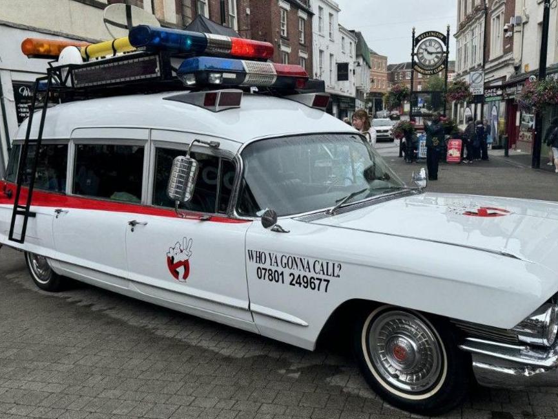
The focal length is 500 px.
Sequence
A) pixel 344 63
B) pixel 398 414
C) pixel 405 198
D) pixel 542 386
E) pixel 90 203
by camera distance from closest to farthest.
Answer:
1. pixel 542 386
2. pixel 398 414
3. pixel 405 198
4. pixel 90 203
5. pixel 344 63

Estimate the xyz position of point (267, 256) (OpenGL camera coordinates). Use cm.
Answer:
(-8, -31, -334)

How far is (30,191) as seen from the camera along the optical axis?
5.26 m

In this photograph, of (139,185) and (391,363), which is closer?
(391,363)

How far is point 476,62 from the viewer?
3594 centimetres

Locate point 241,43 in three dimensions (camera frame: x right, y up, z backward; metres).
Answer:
(-0.36, 1.58, -4.82)

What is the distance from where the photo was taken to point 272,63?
190 inches

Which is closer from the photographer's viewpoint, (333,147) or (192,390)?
(192,390)

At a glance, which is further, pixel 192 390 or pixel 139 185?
pixel 139 185

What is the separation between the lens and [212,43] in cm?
454

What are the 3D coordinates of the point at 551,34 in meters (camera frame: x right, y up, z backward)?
(11.84, 7.60, -21.19)

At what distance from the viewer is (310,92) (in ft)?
16.6

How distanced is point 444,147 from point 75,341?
16.9 metres

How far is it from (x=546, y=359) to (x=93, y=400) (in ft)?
9.31

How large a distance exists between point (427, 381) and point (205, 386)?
5.08 feet

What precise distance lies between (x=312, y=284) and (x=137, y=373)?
1.62m

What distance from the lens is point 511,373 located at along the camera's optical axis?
2492 millimetres

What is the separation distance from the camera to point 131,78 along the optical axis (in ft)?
15.2

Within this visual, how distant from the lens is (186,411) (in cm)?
325

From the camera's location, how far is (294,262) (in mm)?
3203

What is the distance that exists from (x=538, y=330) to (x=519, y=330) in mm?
90

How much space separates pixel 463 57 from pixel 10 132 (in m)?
38.0

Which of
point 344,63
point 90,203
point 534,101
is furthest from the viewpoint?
point 344,63
